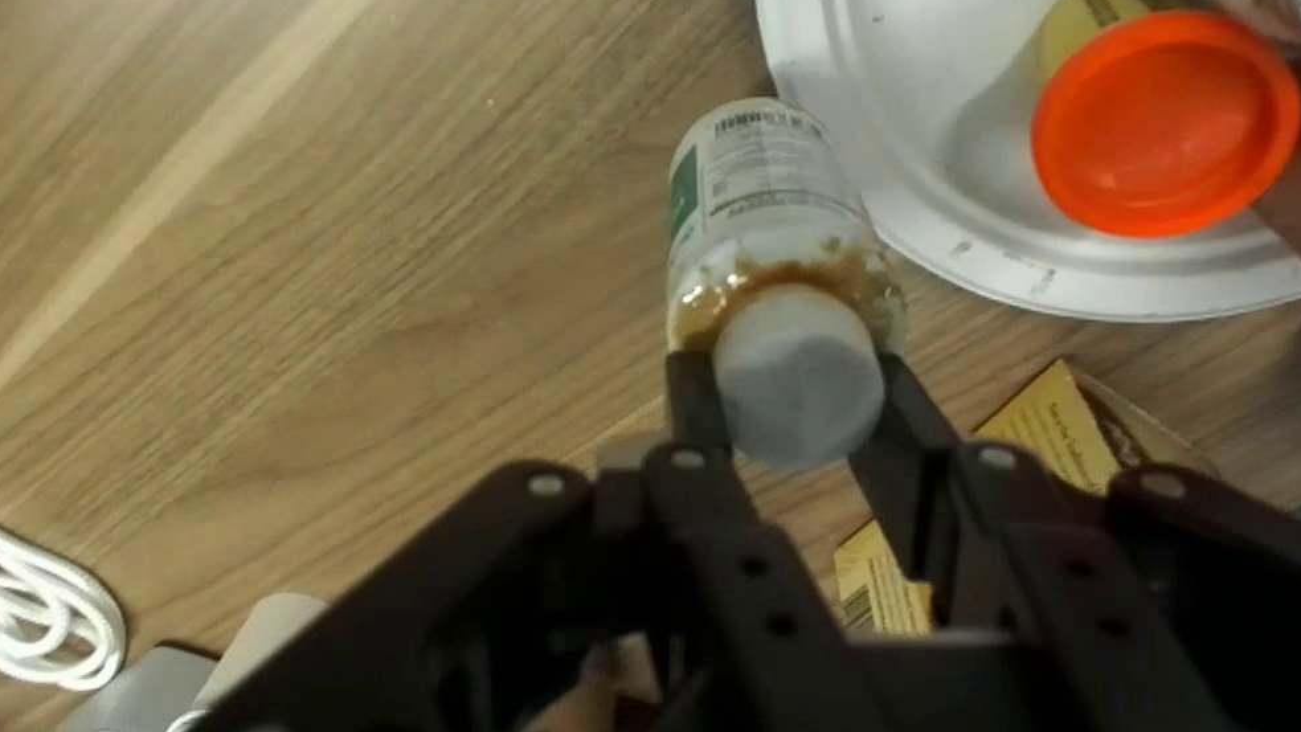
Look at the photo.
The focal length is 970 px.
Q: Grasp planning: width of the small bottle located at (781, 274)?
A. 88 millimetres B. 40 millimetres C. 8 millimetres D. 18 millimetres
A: B.
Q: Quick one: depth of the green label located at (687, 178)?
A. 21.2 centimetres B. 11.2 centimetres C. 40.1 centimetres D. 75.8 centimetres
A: A.
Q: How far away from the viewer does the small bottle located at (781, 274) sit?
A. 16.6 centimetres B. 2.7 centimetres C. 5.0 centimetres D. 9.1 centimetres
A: A.
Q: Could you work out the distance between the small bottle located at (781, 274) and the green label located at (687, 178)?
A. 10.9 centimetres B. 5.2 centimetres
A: B.
